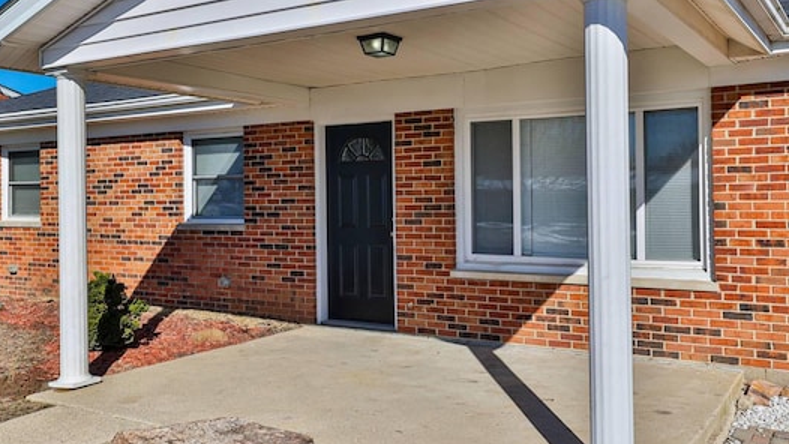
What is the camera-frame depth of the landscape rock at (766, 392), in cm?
569.5
